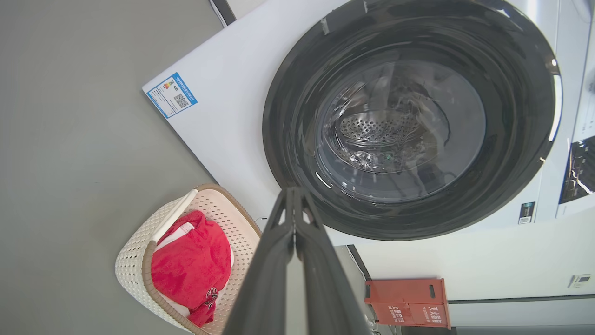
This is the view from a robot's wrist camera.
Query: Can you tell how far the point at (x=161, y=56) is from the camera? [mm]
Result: 570 mm
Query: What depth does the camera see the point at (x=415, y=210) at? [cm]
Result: 48.5 cm
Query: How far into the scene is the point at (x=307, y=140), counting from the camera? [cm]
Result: 46.3 cm
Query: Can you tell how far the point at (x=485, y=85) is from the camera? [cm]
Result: 32.7 cm
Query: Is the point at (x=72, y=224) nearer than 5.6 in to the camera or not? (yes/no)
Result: no
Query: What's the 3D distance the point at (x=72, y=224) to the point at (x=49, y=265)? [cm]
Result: 6.4 cm
